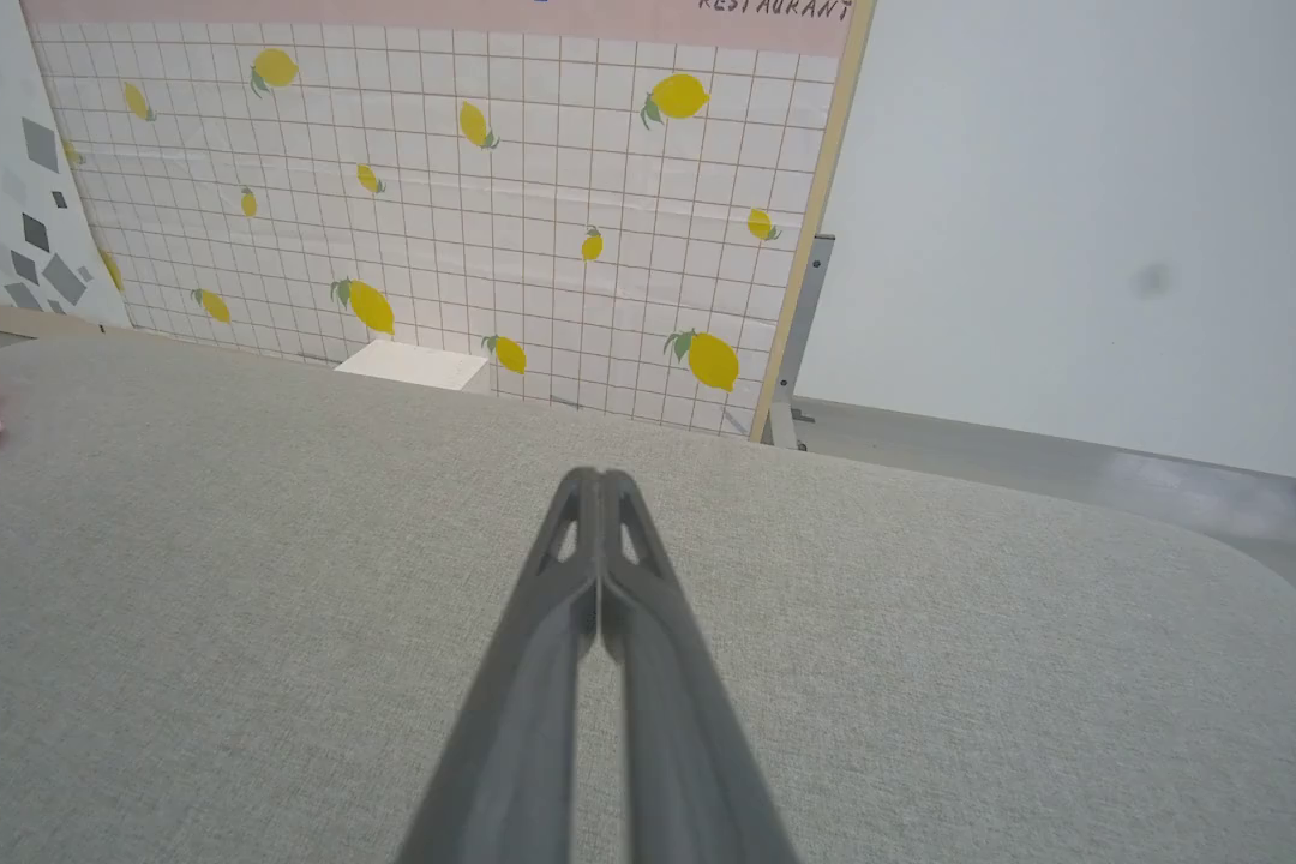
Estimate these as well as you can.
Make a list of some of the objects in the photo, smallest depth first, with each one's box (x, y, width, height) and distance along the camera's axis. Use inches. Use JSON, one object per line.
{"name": "lemon print partition board", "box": [30, 0, 817, 436], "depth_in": 32.8}
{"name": "white box", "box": [336, 340, 156, 54], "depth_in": 39.0}

